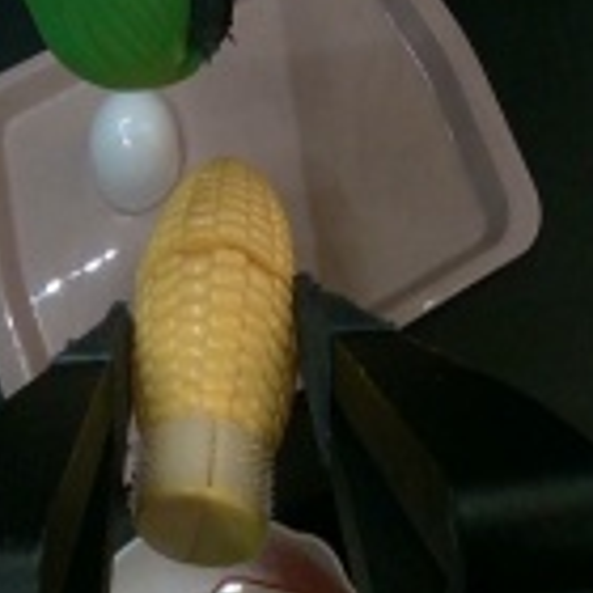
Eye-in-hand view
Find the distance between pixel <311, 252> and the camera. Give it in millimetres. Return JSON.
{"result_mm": 258}
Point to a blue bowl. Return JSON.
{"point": null}
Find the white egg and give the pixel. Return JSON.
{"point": [137, 133]}
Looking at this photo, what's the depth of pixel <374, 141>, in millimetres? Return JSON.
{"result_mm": 272}
